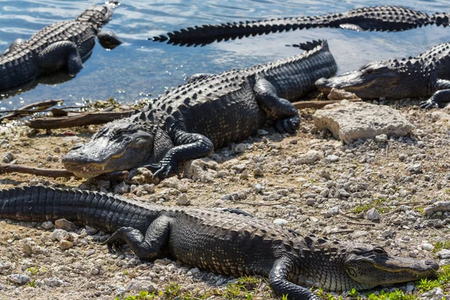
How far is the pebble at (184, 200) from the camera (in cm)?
613.7
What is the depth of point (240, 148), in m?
7.900
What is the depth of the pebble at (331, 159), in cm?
689.5
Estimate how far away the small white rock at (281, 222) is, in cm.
550.0
